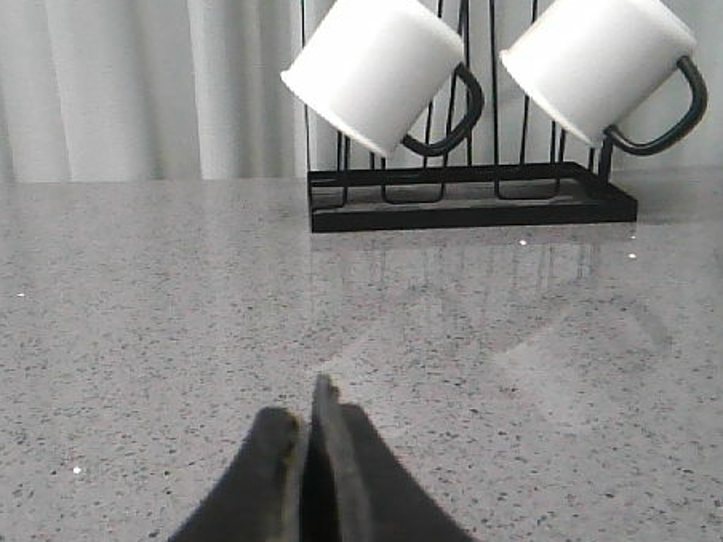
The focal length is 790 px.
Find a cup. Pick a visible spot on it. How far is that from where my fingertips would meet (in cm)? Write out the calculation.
Where the fingertips would meet: pixel (302, 507), depth ≈ 11.6 cm
Cup: pixel (603, 47), depth ≈ 48.6 cm
Forward = object depth - fingertip depth = 48.6 - 11.6 = 37.0 cm
Right of the fingertips ≈ 18.3 cm
Down from the fingertips ≈ -17.8 cm
Total distance = √(forward² + right² + down²) = √(37.0² + 18.3² + (-17.8)²) = 45.0 cm
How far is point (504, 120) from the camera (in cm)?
66.9
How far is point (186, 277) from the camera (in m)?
0.48
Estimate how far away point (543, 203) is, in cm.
55.4
